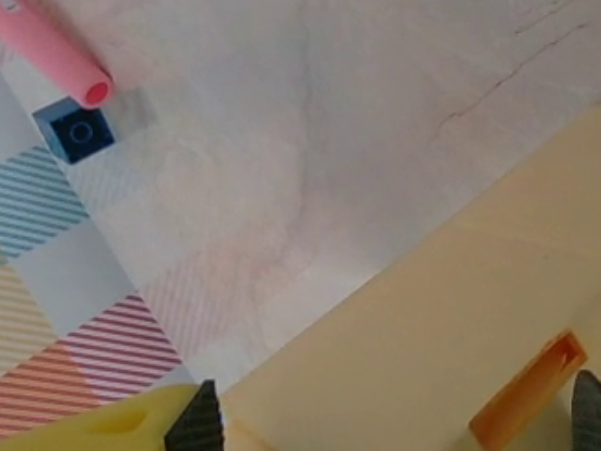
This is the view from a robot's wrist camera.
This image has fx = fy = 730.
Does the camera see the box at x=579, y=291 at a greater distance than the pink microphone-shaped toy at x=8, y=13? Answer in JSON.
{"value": false}
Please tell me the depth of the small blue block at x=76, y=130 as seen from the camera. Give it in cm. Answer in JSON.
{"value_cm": 47.6}
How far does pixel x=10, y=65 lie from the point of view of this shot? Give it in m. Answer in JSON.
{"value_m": 0.640}
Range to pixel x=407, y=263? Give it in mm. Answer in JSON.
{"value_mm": 132}
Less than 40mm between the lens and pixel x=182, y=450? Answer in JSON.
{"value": false}
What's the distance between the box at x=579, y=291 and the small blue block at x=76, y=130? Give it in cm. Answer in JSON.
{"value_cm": 41.9}
